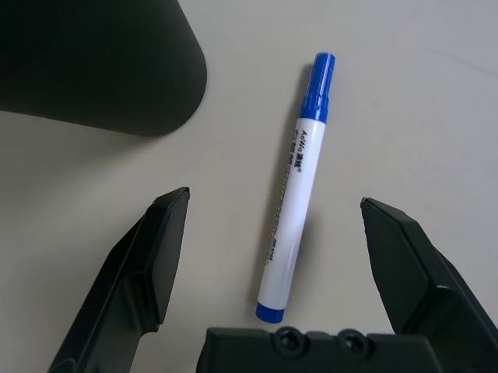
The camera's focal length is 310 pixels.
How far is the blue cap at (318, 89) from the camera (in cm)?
14.8
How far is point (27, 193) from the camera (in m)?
0.171
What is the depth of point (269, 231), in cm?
15.5
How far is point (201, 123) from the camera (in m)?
0.157
